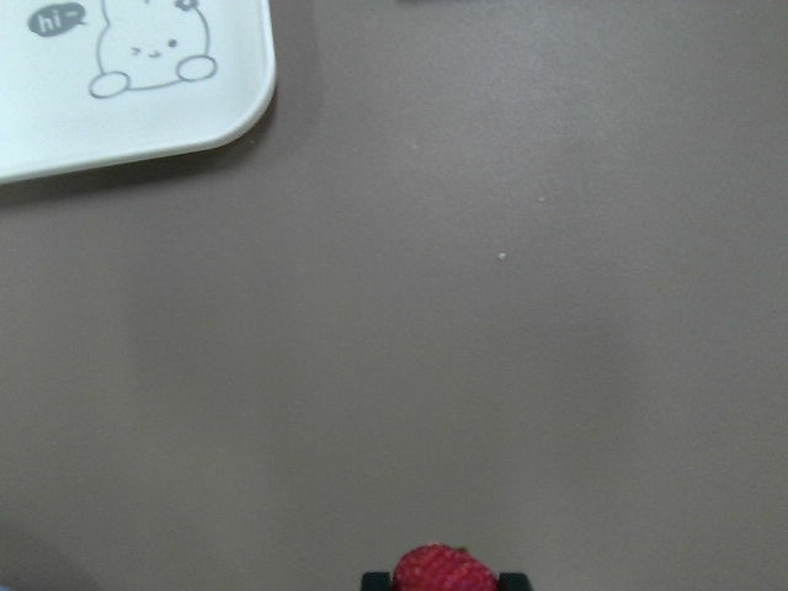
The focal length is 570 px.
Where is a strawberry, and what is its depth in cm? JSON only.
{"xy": [434, 566], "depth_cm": 14.5}
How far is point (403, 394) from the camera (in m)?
0.230
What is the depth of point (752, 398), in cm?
21.7
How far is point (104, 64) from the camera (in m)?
0.261
